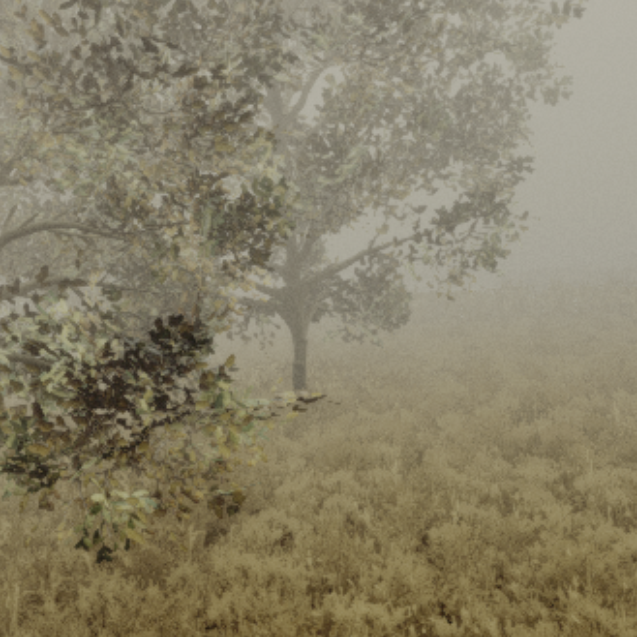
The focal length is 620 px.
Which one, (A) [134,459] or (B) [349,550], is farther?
(B) [349,550]

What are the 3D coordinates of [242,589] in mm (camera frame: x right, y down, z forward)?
(-734, 2508, 5696)

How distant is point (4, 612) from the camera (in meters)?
5.11

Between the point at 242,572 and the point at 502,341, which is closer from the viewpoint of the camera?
the point at 242,572

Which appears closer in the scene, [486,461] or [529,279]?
[486,461]

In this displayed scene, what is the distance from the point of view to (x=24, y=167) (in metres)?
5.92

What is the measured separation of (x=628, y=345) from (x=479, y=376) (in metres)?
6.90

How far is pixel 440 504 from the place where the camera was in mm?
7655

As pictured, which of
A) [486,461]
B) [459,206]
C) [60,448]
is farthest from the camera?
[459,206]

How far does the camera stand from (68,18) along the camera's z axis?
10.6 meters

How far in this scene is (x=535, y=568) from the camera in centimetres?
635

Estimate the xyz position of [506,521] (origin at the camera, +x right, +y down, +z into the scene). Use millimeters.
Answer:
(1852, 2104, 6881)

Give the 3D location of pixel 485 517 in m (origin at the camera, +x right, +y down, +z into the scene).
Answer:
(1.78, 2.24, 7.43)

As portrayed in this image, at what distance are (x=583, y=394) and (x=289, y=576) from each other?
9.16 metres

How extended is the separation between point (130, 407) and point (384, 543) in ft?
9.98

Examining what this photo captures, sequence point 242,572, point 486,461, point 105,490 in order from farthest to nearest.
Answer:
point 486,461 > point 242,572 > point 105,490

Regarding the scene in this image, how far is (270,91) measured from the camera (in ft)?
42.1

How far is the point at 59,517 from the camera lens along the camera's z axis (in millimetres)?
7829

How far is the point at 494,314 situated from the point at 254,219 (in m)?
25.3

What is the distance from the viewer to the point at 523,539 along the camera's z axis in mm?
6848

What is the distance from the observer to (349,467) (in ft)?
28.9

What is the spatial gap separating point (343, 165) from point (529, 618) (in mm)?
6610

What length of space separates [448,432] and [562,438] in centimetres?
162
